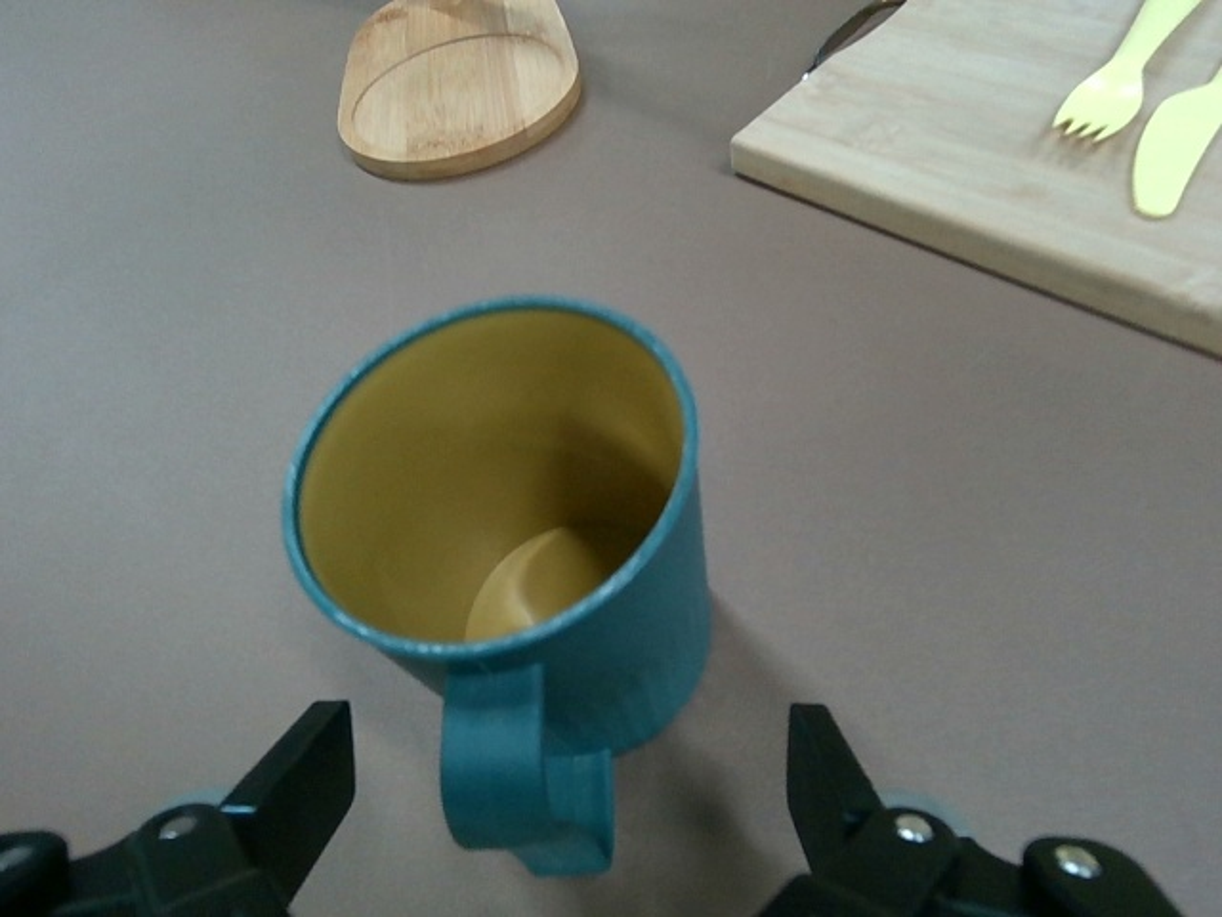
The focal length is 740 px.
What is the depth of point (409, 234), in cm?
35.3
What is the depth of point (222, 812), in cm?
11.0
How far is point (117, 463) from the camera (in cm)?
29.7
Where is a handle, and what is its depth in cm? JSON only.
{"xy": [524, 797], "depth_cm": 12.1}
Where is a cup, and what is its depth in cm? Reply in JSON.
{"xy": [493, 491], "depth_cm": 21.0}
